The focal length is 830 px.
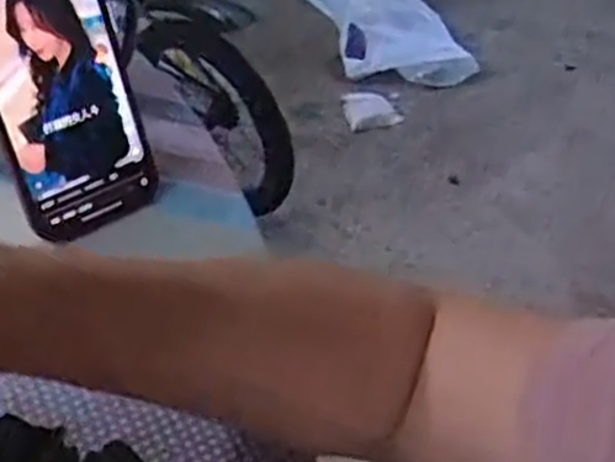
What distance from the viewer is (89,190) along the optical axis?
44.1 cm

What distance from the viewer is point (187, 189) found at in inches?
18.76

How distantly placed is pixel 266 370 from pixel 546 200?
5.630ft

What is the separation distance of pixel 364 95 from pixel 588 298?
0.678m

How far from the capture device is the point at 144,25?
1.465 m

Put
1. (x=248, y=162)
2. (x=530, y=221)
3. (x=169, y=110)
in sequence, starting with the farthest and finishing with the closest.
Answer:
(x=530, y=221), (x=248, y=162), (x=169, y=110)

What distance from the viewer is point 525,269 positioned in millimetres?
1671

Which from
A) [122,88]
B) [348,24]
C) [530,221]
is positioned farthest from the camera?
[348,24]

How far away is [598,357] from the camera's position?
0.310 metres

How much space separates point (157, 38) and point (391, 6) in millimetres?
929

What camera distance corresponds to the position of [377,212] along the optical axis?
163.8 centimetres

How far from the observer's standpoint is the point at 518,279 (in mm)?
1656

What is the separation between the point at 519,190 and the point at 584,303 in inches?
13.78

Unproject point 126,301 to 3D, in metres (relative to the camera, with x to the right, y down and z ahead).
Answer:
(-0.062, 0.024, 0.281)

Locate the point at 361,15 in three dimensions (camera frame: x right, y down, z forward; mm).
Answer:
(140, -558, 2147)

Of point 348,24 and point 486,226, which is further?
point 348,24

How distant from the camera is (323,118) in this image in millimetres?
1921

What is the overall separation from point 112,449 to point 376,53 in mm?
1796

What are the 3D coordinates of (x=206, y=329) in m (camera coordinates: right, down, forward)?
(-0.037, 0.036, 0.306)

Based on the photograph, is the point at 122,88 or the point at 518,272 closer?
the point at 122,88

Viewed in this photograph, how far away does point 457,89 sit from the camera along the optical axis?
2059 mm

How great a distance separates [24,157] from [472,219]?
4.631 feet

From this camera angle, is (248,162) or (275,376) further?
(248,162)
